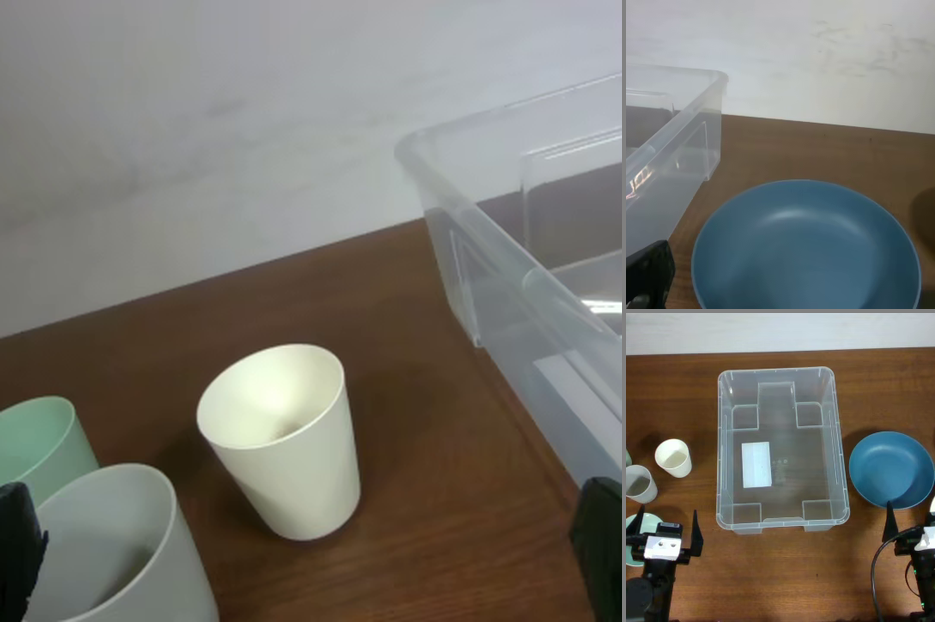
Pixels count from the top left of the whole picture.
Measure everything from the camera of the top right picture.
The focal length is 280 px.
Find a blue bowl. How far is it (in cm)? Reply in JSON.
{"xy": [805, 249], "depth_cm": 31.3}
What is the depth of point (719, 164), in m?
0.448
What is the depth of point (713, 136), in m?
0.390
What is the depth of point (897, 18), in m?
0.523
